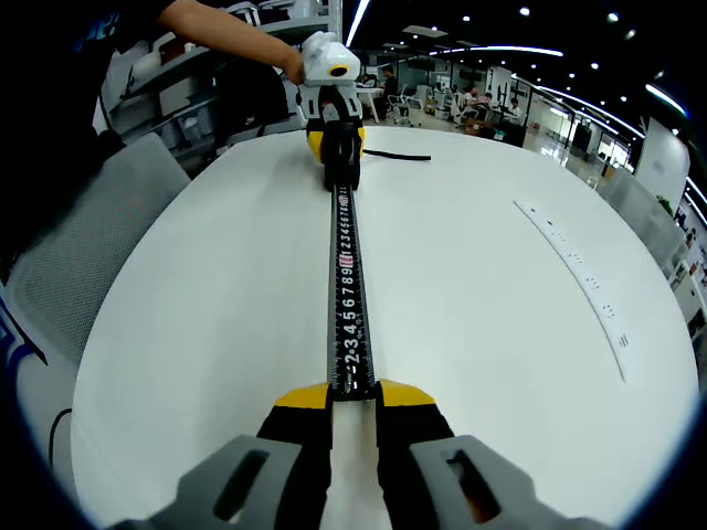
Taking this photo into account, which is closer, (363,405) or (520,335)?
(363,405)

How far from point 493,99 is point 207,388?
5.894 metres

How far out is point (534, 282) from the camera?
18.2 centimetres

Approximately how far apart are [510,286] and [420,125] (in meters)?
4.768

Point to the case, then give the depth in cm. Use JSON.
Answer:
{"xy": [340, 145], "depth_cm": 24.5}

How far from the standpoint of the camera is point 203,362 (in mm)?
133

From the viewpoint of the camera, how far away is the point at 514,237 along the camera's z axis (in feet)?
0.748

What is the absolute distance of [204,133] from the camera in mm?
1004

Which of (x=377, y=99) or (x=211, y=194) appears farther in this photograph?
(x=377, y=99)

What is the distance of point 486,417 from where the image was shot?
0.358 feet

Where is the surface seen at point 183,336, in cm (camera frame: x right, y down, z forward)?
(-14.0, 5.0, 14.5)

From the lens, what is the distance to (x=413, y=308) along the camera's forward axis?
0.548 ft

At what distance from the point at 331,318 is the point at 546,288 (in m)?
0.206

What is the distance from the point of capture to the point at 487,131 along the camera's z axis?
346.3 cm

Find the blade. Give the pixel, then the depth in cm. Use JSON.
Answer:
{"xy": [348, 299], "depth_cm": 15.7}

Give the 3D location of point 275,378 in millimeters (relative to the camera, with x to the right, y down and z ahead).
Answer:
(-52, 66, 131)

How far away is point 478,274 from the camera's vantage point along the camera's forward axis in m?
0.190

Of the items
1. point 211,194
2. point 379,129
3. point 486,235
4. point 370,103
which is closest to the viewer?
point 486,235

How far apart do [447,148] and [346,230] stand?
404mm
